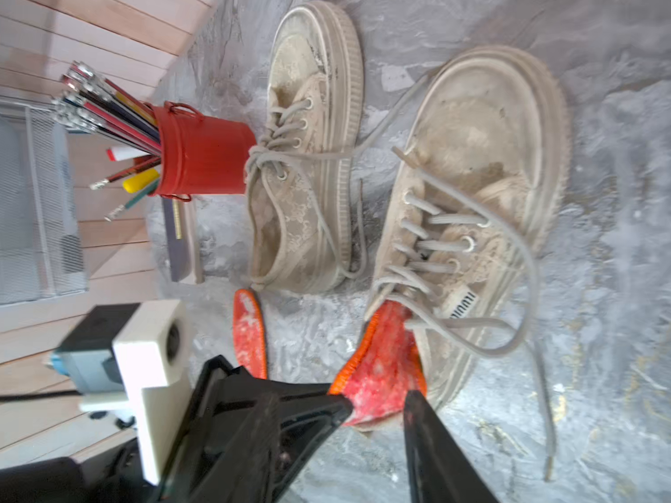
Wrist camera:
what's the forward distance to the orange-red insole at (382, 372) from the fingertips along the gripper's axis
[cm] Something like 6.0 cm.
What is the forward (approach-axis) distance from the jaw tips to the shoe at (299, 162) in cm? Around 17.5 cm forward.
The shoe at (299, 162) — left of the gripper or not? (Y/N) Y
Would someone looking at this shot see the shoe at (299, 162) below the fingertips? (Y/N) N.
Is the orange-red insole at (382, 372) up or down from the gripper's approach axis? The gripper should go down.
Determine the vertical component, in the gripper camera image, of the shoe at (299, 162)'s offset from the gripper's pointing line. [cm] Go 3.3 cm up.
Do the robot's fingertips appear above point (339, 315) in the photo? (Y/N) N.
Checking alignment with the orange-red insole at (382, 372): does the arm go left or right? Right, no doubt.
